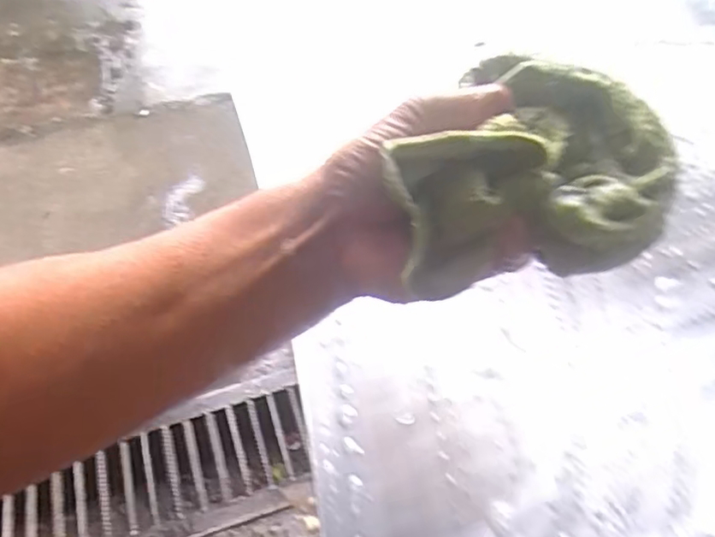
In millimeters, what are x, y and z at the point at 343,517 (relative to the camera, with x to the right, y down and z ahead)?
(-8, 134, 334)

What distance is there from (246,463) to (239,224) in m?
1.194

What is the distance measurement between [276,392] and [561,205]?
1.230 metres

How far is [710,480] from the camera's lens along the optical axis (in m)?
0.334

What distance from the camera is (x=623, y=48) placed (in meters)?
0.584

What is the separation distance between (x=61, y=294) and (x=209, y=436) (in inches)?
46.51

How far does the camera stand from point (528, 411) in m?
0.368

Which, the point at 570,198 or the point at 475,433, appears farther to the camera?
the point at 475,433

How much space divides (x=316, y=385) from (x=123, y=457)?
1143 millimetres

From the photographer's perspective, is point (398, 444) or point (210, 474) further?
point (210, 474)

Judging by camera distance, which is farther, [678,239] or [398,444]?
[678,239]

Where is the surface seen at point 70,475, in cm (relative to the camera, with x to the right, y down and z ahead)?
(-59.6, 42.9, 128.8)

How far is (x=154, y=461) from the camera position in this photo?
1.380 meters

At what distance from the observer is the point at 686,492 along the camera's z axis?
330 millimetres

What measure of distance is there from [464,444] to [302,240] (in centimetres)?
16.2

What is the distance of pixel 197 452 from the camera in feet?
4.475

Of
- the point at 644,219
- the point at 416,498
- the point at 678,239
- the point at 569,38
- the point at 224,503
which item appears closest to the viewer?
the point at 644,219

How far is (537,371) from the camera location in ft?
1.256

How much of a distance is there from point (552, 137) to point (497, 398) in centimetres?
17.7

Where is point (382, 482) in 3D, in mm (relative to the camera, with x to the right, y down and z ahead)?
(14, 119, 344)

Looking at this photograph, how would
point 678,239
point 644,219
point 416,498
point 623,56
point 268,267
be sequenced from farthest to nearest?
1. point 623,56
2. point 678,239
3. point 416,498
4. point 268,267
5. point 644,219

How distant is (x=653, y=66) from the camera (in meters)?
0.619

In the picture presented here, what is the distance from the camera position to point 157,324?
265 mm
